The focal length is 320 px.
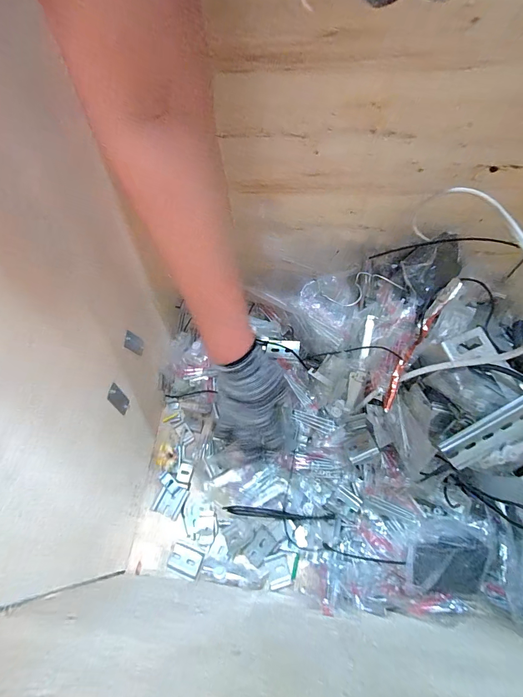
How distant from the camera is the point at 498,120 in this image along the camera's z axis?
31.7 cm

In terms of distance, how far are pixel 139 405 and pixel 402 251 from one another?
0.40m

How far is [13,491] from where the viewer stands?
24.1 cm

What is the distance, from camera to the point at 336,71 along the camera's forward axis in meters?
0.30

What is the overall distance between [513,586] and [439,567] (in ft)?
0.23

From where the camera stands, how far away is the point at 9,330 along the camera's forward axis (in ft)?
0.77

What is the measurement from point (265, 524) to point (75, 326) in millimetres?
319

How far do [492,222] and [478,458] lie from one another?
11.25 inches

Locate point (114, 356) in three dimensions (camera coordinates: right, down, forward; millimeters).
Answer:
(-168, 9, 369)

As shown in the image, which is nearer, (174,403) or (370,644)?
(174,403)

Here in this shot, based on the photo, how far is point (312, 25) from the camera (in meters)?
0.27

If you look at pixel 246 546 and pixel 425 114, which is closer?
pixel 425 114

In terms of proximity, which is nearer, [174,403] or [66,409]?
[66,409]

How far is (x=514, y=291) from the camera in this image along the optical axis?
0.47m

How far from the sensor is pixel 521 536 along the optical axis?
330 mm

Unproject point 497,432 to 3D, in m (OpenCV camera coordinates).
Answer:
(0.248, 0.088, 0.339)

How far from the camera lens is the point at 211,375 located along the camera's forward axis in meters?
0.49

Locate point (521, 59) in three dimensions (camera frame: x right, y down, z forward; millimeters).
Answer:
(224, -250, 279)

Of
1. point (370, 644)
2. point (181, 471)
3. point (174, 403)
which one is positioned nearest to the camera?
point (181, 471)

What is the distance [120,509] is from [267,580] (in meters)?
0.20

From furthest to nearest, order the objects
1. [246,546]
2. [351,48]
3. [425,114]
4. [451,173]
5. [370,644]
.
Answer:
[370,644], [246,546], [451,173], [425,114], [351,48]

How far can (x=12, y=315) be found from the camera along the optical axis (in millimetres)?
239

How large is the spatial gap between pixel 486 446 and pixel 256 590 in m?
0.31
